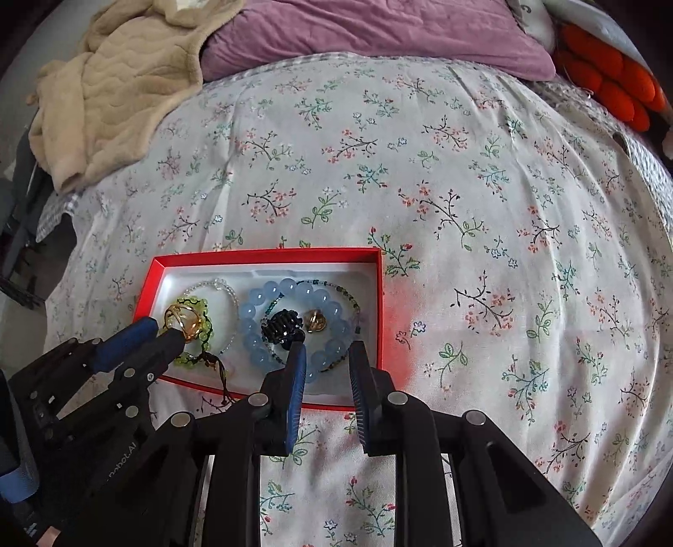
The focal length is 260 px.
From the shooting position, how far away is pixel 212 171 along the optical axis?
0.292 metres

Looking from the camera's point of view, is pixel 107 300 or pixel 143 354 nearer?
pixel 143 354

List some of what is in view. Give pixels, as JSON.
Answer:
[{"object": "beige blanket", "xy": [117, 97]}, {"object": "blue bracelet", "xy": [261, 298]}, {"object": "purple pillow", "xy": [378, 33]}]

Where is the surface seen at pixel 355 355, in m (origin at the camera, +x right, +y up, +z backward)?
(0.011, -0.030, -0.107)

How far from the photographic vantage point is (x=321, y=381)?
5.73 inches

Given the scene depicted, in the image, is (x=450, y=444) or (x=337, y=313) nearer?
(x=450, y=444)

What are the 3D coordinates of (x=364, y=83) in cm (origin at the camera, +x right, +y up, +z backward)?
(4.7, 26.6, -26.5)

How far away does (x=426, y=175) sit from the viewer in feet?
0.739

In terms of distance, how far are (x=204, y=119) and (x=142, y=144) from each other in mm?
138

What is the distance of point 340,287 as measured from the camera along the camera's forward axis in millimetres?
163

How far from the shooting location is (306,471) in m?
0.150

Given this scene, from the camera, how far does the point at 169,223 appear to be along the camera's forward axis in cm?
26.1

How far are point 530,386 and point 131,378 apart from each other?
0.835ft

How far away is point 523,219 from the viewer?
19.2 centimetres

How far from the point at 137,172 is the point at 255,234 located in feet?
1.016

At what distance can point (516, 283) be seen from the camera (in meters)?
0.173

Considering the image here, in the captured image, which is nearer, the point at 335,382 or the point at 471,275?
the point at 335,382

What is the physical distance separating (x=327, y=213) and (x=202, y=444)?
20.8 centimetres
